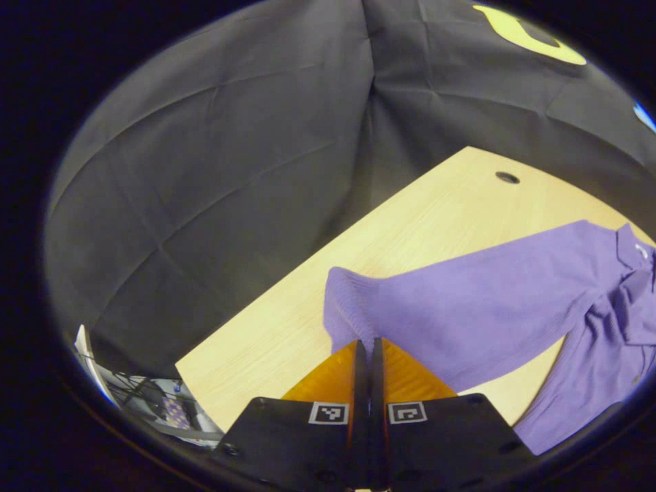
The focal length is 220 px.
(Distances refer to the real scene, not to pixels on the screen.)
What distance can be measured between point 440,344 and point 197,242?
674 mm

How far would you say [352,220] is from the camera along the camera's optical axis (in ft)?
3.184

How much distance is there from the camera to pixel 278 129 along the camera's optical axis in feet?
1.914

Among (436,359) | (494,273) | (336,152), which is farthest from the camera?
(336,152)

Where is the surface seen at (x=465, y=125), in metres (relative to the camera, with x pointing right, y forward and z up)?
(0.418, 0.502, 0.458)

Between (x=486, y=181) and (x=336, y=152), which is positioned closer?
(x=486, y=181)

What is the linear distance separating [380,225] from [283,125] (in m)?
0.540

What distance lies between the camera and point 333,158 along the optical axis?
76.5 cm

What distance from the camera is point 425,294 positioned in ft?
0.633

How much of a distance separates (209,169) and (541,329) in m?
0.760

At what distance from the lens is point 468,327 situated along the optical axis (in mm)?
155

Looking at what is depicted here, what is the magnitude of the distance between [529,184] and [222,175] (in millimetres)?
798

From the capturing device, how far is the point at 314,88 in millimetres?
559

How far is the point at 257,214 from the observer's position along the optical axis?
0.685 m

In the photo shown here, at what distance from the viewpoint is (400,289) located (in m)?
0.204

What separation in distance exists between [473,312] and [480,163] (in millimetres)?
455

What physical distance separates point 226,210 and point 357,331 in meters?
0.600

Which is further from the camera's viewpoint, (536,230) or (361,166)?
(361,166)

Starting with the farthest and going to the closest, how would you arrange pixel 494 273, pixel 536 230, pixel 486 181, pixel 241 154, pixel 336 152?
pixel 336 152 → pixel 241 154 → pixel 486 181 → pixel 536 230 → pixel 494 273

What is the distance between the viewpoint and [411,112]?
0.647 meters

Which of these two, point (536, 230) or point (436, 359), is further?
point (536, 230)

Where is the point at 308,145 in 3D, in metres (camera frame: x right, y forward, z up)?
(-0.081, 0.675, 0.388)

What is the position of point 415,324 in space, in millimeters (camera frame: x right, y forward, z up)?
(76, 174, -82)
